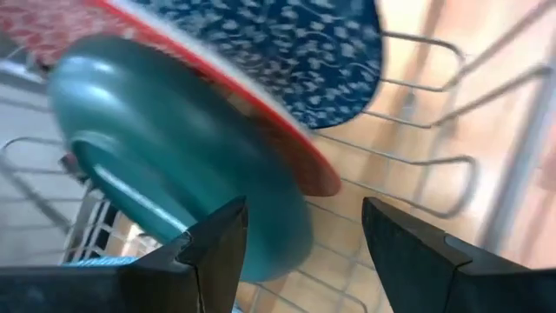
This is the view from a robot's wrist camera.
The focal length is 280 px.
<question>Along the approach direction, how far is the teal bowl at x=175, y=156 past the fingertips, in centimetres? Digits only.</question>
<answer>1.6</answer>
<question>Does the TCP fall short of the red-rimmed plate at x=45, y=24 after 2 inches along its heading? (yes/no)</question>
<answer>yes</answer>
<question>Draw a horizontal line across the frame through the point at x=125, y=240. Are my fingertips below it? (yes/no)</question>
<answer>no</answer>
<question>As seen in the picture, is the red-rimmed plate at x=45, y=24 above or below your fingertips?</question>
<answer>above</answer>
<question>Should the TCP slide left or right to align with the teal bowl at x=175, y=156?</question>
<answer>left</answer>
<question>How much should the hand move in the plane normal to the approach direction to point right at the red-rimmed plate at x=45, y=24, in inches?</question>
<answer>left by 5.5, then up by 2.9</answer>
